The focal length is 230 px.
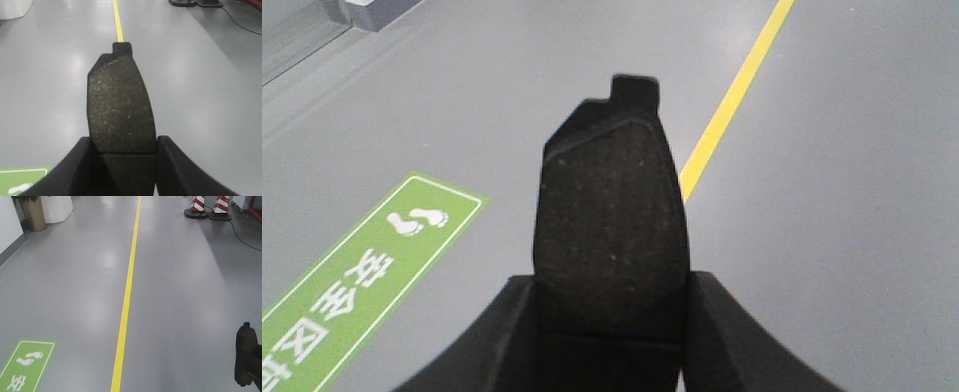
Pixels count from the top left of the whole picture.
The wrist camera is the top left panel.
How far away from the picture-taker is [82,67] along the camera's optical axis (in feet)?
6.54

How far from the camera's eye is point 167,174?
0.10 meters

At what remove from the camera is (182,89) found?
1810 mm

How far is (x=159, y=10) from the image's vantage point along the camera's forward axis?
3298mm

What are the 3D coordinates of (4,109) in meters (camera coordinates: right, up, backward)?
(-0.847, -0.074, -1.553)

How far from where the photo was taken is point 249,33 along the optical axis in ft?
8.92

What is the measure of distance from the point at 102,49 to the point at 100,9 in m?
1.25

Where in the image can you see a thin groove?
[123, 153]

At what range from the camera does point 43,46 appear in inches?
90.98

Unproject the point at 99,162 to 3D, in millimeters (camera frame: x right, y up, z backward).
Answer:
(-16, -34, -121)

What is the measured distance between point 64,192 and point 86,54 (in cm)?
219.2

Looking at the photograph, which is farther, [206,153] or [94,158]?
[206,153]

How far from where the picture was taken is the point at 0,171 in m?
1.17

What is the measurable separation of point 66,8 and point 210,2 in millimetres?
2109

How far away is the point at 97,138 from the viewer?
125mm

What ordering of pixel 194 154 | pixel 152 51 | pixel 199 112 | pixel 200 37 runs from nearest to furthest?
1. pixel 194 154
2. pixel 199 112
3. pixel 152 51
4. pixel 200 37

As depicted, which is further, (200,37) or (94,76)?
(200,37)

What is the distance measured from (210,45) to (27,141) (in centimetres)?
196.8
